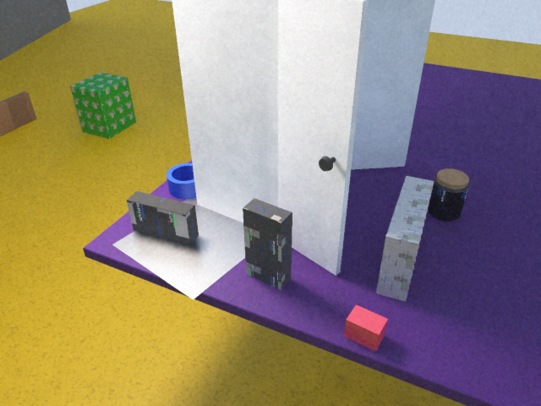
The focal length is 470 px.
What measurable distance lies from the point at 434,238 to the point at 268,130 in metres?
0.464

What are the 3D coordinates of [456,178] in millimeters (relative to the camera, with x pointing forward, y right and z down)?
(1084, 431, -58)

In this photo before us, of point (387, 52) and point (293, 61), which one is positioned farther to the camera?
point (387, 52)

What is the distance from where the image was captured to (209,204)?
45.85 inches

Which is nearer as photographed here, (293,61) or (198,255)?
(293,61)

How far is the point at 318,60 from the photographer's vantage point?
0.767 meters

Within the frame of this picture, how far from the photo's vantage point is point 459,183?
1.064 metres

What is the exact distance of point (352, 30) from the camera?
0.695 metres

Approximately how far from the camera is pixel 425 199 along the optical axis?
944 mm

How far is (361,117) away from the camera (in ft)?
4.015

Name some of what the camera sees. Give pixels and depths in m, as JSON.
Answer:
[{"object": "box", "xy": [404, 238], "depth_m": 0.845}, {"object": "block", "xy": [365, 327], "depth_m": 0.813}]

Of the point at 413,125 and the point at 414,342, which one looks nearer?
the point at 414,342

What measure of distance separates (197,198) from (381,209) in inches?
18.19

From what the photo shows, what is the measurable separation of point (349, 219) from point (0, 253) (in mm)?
1762

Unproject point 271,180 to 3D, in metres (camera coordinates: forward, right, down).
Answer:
(1.004, 0.003, -0.048)

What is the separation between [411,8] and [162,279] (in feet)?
2.701

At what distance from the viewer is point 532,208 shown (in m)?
1.166

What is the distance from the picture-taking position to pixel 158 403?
60.55 inches
